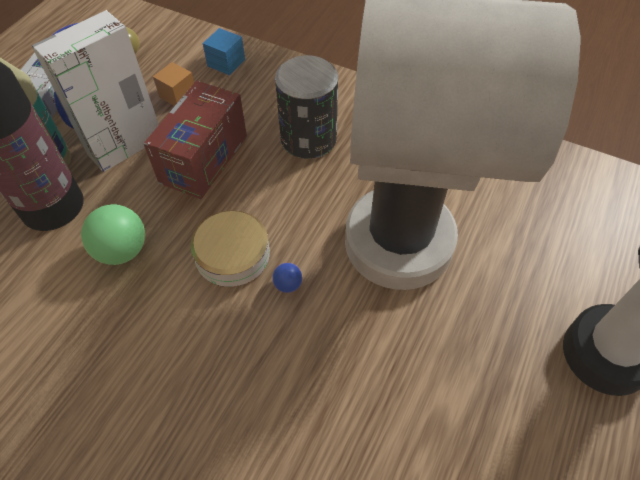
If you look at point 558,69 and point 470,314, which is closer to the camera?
point 558,69

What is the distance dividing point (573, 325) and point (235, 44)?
57.1 cm

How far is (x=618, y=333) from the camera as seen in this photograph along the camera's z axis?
51.0cm

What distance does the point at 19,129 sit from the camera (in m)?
0.557

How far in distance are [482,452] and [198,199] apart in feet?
1.395

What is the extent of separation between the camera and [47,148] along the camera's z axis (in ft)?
1.978

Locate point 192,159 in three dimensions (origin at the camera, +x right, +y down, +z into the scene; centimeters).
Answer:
(-14.4, -9.1, 63.9)

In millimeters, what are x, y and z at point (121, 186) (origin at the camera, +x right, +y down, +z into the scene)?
(-249, -67, 708)

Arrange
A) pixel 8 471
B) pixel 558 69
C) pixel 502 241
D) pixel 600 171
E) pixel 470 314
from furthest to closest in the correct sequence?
pixel 600 171 > pixel 502 241 > pixel 470 314 > pixel 8 471 > pixel 558 69

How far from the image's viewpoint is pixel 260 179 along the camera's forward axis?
71.2 cm

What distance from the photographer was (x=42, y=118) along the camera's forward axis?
660 mm

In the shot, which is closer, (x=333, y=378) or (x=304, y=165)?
(x=333, y=378)

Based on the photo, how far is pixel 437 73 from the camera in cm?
26.8

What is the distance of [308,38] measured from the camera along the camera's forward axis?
183.6cm

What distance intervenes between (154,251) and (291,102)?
0.768 ft

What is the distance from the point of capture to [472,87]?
10.57 inches

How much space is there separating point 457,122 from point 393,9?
64mm

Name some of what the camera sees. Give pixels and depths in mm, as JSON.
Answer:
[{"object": "block", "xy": [173, 83], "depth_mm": 757}]
